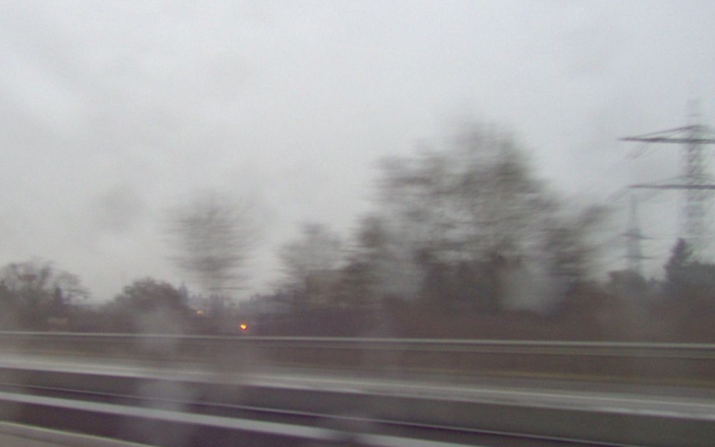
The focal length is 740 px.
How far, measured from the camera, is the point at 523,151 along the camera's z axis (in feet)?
125

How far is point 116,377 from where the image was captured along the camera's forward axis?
612 inches

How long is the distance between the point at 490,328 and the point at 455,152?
21.4 meters

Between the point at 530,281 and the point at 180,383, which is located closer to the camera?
the point at 180,383

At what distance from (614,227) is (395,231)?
34.3ft

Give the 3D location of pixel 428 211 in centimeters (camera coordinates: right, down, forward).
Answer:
(352, -54, 4017)

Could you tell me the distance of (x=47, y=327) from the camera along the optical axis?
103ft

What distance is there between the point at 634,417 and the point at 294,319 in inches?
821

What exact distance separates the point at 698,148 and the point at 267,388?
285ft

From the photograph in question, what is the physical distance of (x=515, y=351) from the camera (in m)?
17.6

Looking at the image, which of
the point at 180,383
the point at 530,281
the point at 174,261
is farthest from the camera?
the point at 530,281

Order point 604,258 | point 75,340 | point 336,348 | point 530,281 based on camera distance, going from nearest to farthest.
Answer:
1. point 336,348
2. point 75,340
3. point 604,258
4. point 530,281

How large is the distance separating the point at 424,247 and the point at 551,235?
620 cm

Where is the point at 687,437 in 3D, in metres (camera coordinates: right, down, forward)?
(1.46, 0.95, 3.64)

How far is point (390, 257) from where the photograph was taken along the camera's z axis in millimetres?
40568

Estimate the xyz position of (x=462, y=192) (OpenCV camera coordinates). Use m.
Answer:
(4.97, -1.38, 38.81)

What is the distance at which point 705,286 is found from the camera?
20080 mm

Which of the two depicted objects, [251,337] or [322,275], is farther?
[322,275]

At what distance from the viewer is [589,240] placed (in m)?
36.6

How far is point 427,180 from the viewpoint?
39.3 metres

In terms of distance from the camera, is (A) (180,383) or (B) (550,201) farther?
(B) (550,201)

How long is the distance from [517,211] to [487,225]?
2241mm

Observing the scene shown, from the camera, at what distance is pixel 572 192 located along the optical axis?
37.1m
